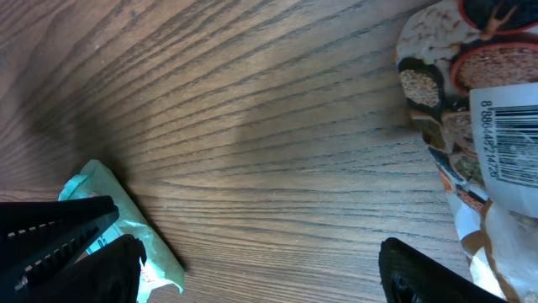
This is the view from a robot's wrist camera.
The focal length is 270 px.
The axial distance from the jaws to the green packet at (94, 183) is 10.4 cm.
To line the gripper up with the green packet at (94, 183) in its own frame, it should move 13.1 cm left and 3.7 cm down.
